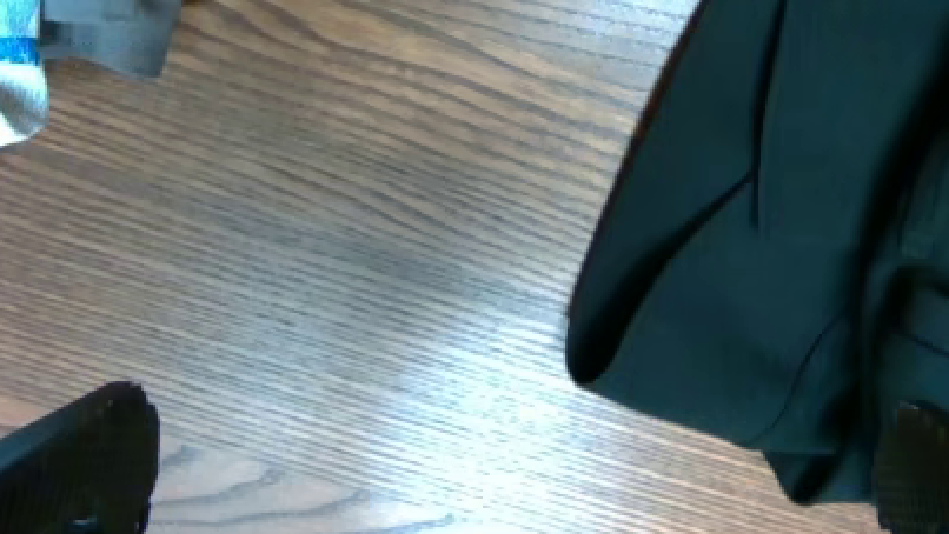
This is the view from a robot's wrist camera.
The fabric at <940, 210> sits 0.226 meters from the camera.
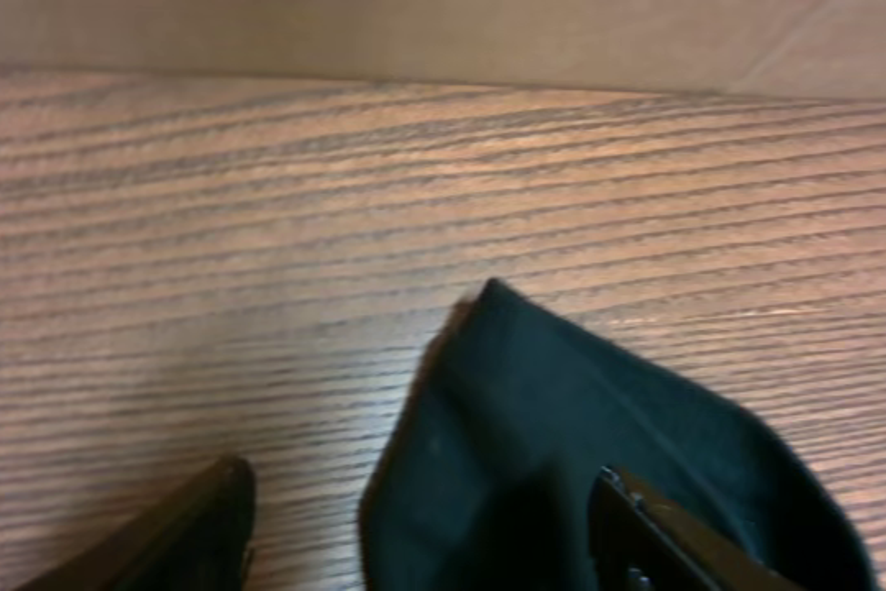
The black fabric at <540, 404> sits 0.139 meters from the camera.
